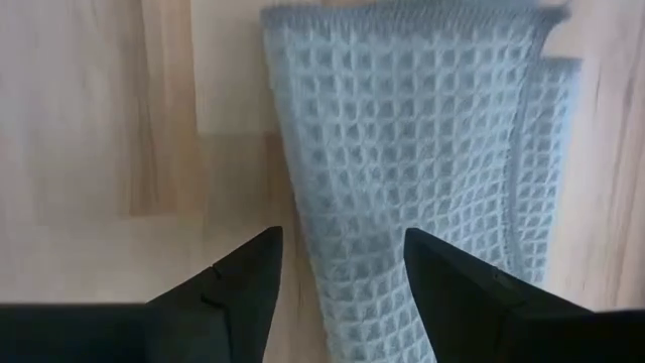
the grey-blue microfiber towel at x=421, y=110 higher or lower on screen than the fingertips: higher
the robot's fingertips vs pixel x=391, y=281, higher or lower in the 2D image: higher
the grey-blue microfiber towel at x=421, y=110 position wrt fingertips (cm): 3 right; 4 up; 3 forward
